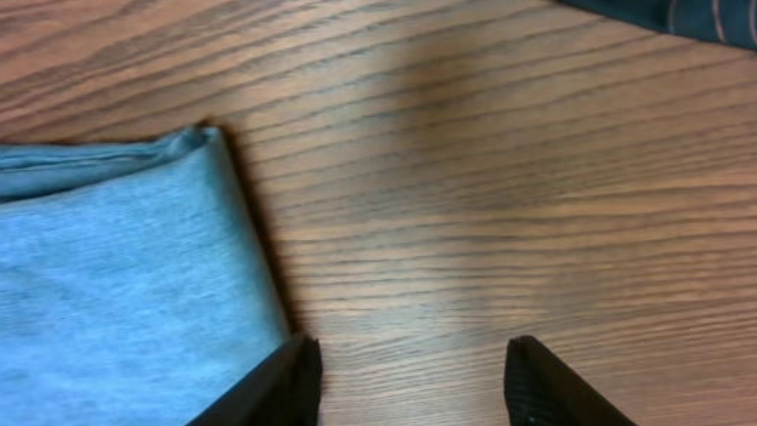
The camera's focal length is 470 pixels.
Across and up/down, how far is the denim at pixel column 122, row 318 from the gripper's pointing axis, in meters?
0.162 m left / 0.100 m down
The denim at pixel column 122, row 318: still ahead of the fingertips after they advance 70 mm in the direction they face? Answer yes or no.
yes
